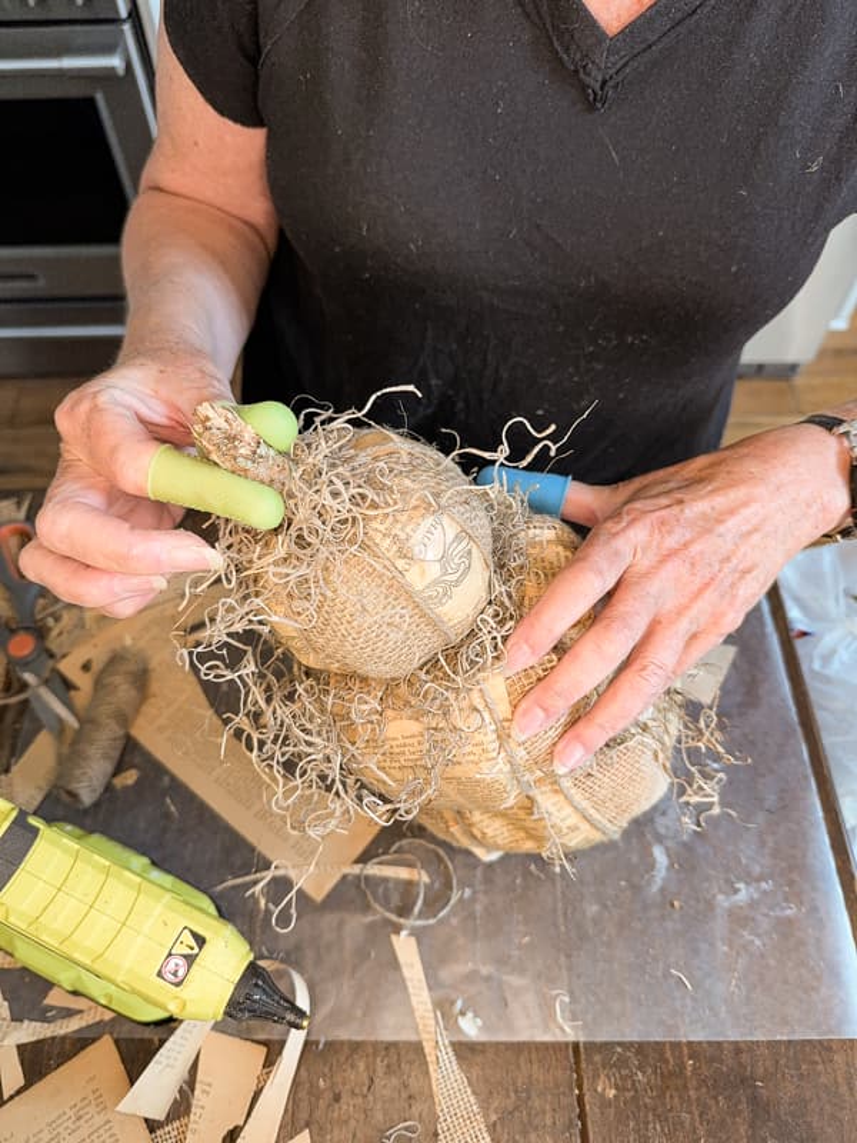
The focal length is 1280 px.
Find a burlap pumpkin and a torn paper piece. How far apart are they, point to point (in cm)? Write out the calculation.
Burlap pumpkin: at (517, 770), depth ≈ 68.8 cm
Torn paper piece: at (209, 749), depth ≈ 83.6 cm
Gap across the image ≈ 19.2 cm
Depth gap = 83.6 - 68.8 = 14.8 cm
Straight-line distance = sqrt(gap across the image^2 + depth gap^2) = sqrt(19.2^2 + 14.8^2) = 24.2 cm
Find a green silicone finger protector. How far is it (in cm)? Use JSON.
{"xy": [213, 489], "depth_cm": 57.5}
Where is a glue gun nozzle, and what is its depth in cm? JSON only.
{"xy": [263, 1000], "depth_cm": 70.5}
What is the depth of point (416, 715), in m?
0.679
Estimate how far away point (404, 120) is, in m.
0.678
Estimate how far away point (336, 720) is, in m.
0.699
